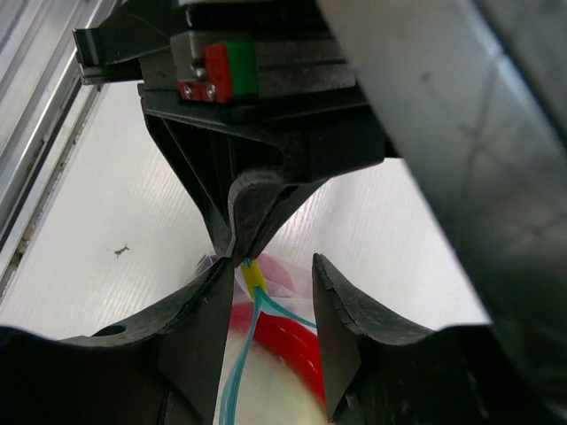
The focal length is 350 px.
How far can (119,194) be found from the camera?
31.1 cm

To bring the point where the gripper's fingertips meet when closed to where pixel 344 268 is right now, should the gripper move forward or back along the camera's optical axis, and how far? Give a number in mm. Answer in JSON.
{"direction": "forward", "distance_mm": 174}

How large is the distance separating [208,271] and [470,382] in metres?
0.098

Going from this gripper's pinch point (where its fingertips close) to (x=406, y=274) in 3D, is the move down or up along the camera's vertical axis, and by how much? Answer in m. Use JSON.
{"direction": "down", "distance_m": 0.037}

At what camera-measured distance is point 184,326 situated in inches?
2.96

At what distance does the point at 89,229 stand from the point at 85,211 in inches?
0.67

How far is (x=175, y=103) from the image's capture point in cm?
9.5

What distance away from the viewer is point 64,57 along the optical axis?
320 mm

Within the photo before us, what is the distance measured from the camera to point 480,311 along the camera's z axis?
1.092 feet

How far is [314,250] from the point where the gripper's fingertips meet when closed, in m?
0.177

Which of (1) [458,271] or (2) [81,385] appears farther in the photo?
(1) [458,271]

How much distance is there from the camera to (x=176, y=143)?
0.128 metres

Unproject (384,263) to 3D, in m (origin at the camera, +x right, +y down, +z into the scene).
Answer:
(0.093, 0.045, 0.328)

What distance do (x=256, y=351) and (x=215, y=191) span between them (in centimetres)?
21.0

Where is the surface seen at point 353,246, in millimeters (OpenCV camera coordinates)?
(64, 29, 327)

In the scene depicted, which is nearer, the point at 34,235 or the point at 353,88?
the point at 353,88

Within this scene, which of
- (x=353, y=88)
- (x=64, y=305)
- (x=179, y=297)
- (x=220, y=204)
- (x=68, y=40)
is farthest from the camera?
(x=68, y=40)

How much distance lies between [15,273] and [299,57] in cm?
33.4

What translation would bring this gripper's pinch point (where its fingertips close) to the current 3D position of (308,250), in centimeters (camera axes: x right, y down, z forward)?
(2.7, 1.3, 17.3)

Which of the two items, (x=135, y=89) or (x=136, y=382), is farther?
(x=135, y=89)

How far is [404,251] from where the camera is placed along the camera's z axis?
1.089ft

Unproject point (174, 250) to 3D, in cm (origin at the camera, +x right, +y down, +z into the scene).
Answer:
(-9.8, 3.1, 31.0)

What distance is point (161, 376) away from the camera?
6.0cm

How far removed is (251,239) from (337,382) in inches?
2.83

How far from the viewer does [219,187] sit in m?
0.136

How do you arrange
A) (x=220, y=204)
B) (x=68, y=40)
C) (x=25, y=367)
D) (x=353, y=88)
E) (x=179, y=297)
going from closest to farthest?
1. (x=25, y=367)
2. (x=353, y=88)
3. (x=179, y=297)
4. (x=220, y=204)
5. (x=68, y=40)

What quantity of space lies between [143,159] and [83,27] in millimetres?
139
